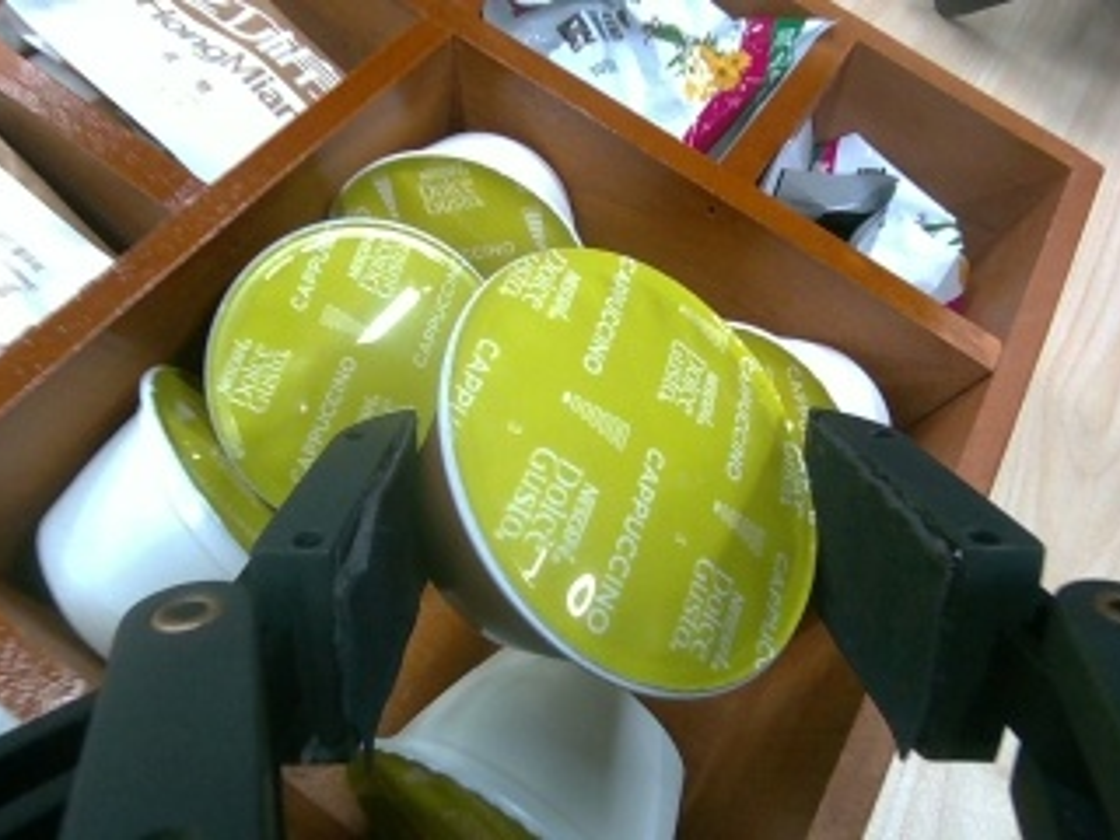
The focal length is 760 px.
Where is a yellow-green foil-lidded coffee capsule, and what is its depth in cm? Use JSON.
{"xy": [341, 306], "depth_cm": 12.6}
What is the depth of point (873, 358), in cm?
14.7
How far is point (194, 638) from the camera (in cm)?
6.1
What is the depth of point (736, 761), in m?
0.134
